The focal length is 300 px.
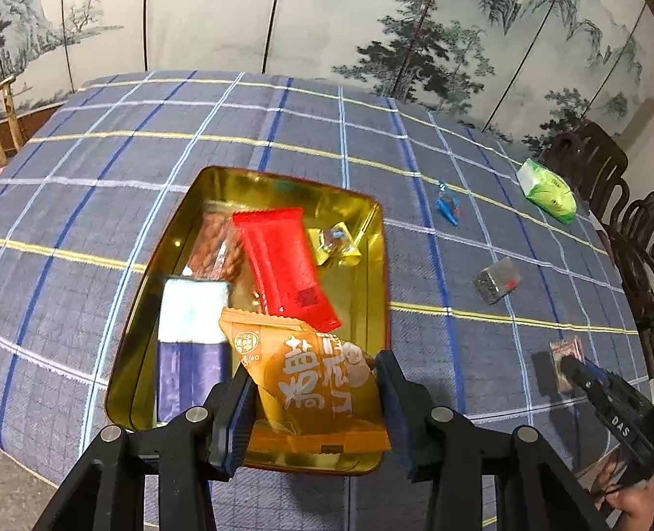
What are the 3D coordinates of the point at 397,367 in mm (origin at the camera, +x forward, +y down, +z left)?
(102, 36, -26)

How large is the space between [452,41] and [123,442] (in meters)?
1.26

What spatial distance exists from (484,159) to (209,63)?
997mm

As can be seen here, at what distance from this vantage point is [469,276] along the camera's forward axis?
32.4 centimetres

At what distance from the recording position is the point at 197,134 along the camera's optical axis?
36.2 cm

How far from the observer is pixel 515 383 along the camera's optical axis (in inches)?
10.03

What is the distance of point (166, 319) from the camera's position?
191 millimetres

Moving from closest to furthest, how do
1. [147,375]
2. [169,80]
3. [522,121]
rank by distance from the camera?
1. [147,375]
2. [169,80]
3. [522,121]

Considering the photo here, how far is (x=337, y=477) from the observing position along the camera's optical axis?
7.04 inches

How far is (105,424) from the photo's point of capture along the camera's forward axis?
155 mm

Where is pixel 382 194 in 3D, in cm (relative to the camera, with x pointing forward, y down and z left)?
(36.5, -8.9, -7.0)

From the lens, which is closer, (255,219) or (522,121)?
(255,219)

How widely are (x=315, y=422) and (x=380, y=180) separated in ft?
1.12

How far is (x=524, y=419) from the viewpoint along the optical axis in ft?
0.76

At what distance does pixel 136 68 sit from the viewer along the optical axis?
834 mm

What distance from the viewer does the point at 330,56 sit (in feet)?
2.92

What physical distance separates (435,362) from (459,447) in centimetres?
20.4

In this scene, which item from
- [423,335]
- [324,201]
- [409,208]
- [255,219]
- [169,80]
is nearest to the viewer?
[255,219]

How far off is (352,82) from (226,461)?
117.9 centimetres

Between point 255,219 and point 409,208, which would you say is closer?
point 255,219

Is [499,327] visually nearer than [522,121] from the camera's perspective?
Yes

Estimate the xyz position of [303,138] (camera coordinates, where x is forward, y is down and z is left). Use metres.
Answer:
(0.401, -0.182, 0.033)

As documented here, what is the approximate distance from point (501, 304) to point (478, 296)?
0.04 m
